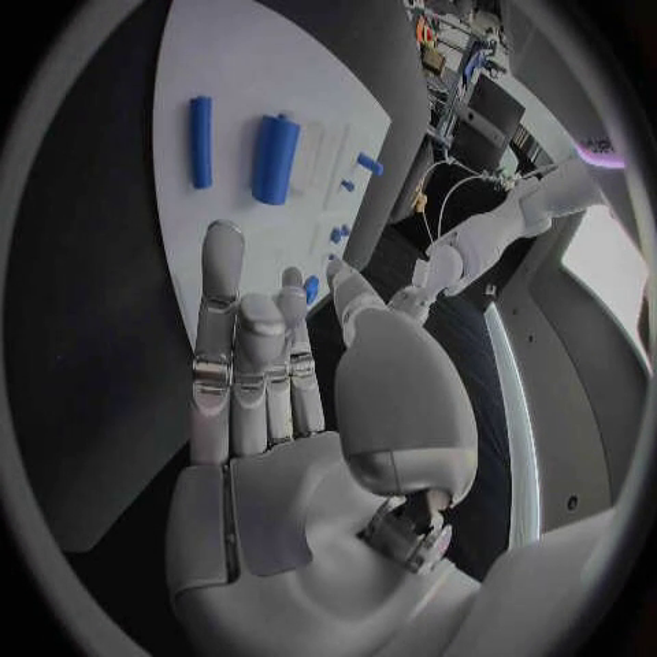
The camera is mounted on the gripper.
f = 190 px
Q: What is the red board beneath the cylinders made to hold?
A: The board is white, not red.
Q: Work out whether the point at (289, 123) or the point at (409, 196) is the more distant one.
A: The point at (409, 196)
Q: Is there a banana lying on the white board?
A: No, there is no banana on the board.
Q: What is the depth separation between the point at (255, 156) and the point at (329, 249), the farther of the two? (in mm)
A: Approx. 233 mm
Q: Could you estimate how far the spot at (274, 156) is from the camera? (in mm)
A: Approx. 121 mm
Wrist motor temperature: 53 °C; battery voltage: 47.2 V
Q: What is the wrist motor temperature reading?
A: The wrist motor temperature is 53 °C.
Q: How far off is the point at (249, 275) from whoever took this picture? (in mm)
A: Approx. 211 mm
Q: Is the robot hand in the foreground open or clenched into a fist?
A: Open, with fingers extended
